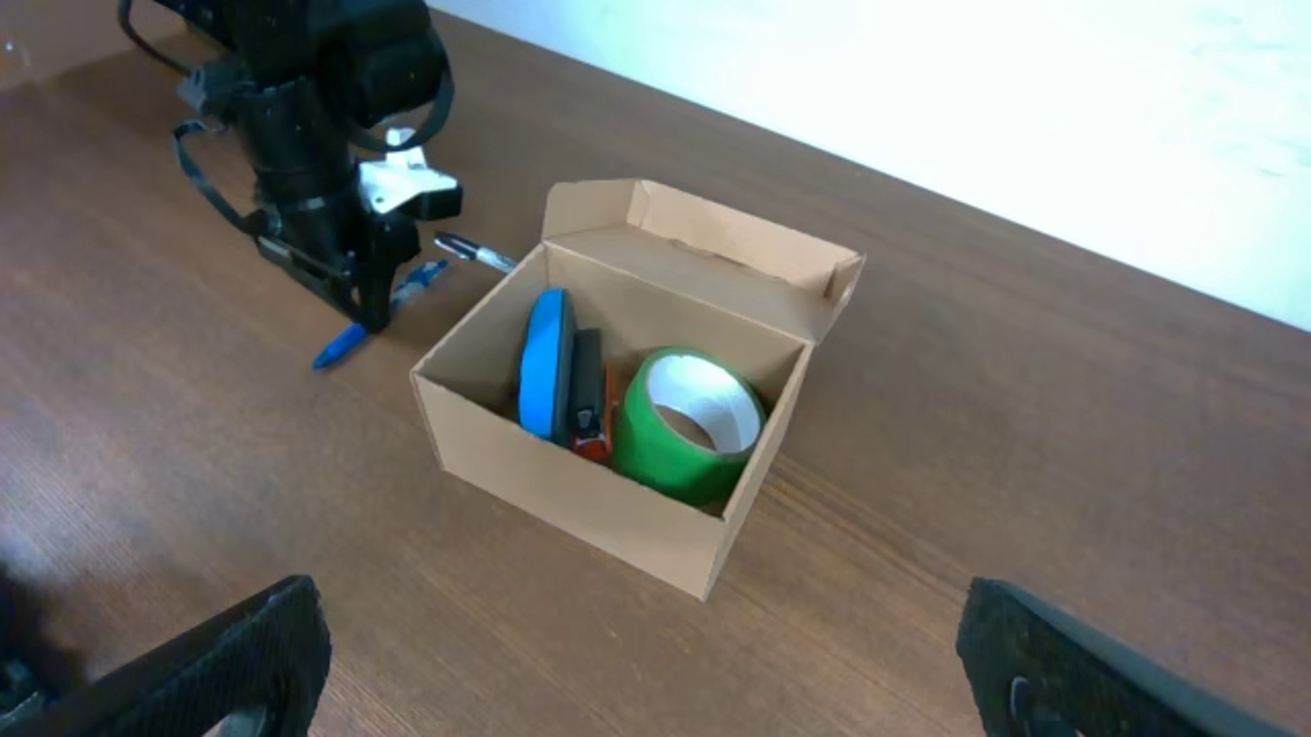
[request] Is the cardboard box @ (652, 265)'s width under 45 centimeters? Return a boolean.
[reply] true
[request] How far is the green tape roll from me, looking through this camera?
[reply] 39.5 centimeters
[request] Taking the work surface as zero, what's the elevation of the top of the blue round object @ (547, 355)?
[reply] 8.5 centimeters
